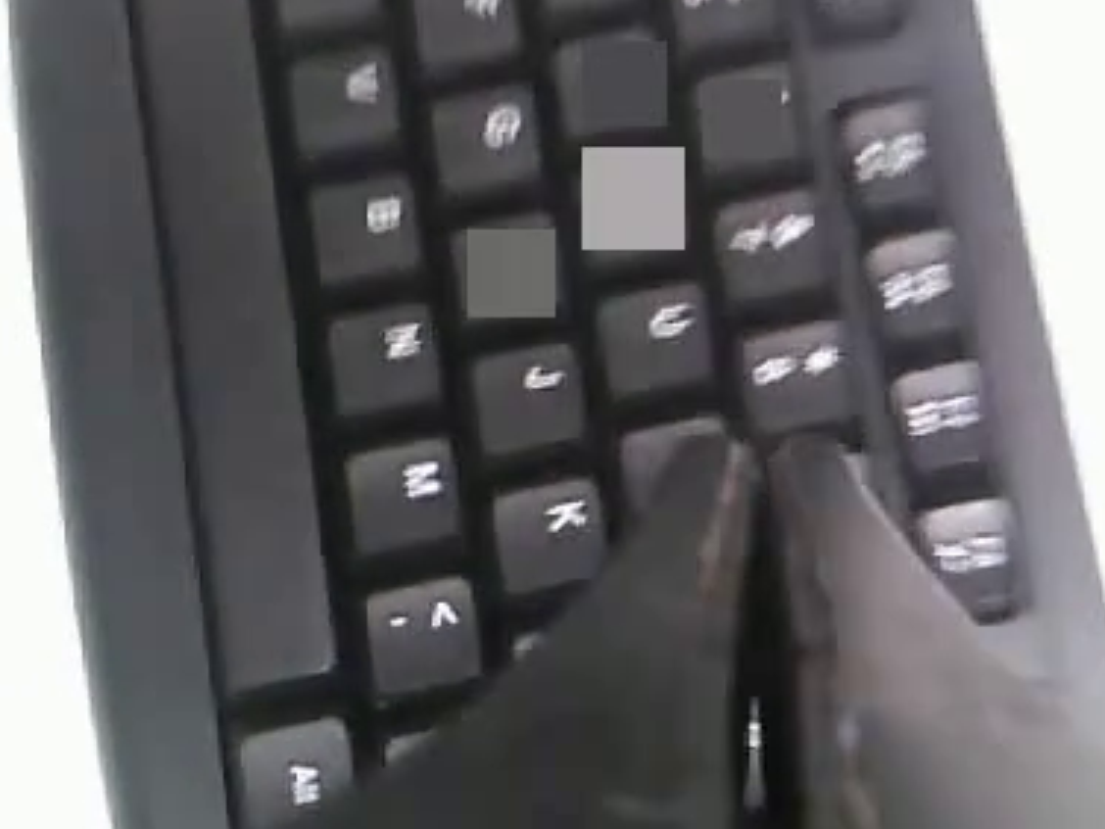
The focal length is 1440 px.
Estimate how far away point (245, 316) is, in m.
0.21
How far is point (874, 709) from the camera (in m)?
0.07
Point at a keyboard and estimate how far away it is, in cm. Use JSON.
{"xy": [512, 124], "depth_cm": 21.1}
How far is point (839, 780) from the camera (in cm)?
6.7
